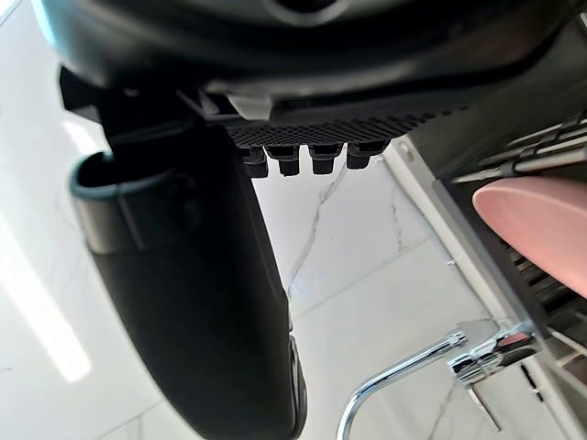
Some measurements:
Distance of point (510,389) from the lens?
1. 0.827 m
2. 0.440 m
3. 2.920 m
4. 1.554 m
2. 0.440 m
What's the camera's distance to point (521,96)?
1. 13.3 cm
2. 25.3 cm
2. 25.3 cm
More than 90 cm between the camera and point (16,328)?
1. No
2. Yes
1. No
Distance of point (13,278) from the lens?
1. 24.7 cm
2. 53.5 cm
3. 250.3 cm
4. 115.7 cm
2. 53.5 cm
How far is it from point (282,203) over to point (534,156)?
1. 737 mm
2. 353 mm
2. 353 mm
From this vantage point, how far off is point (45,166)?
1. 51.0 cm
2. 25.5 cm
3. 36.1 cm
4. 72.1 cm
1. 51.0 cm
